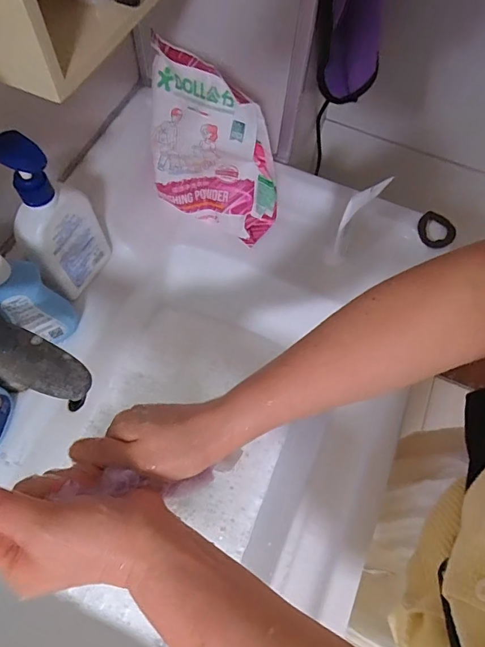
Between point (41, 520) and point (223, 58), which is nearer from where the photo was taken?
point (41, 520)

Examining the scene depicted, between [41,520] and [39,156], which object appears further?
[39,156]

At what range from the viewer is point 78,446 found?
1.057 feet

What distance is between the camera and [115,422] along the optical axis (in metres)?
0.328

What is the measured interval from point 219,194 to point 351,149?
1.265 ft

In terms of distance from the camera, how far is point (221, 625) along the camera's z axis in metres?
0.238

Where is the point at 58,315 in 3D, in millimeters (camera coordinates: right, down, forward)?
(-200, -8, 463)

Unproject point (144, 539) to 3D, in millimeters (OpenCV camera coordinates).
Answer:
(-59, 130, 257)

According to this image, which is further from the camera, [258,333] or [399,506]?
[258,333]

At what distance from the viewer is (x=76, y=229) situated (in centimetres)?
46.5

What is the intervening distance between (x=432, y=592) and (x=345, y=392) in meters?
0.174

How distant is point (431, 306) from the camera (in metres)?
0.284

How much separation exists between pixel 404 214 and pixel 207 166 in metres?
0.274

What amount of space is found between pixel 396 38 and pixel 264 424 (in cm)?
58.3

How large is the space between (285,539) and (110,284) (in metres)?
0.374

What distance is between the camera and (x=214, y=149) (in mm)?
471

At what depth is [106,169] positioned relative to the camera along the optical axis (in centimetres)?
53.3

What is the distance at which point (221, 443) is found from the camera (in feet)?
1.022

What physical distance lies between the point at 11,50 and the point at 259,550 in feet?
1.598

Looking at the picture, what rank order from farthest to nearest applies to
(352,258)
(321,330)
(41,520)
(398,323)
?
(352,258) > (321,330) > (398,323) > (41,520)

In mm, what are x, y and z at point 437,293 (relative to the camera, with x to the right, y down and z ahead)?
(129, -20, 282)

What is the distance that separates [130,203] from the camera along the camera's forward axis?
548 mm

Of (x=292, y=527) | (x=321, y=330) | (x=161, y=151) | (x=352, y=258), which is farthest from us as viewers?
(x=352, y=258)
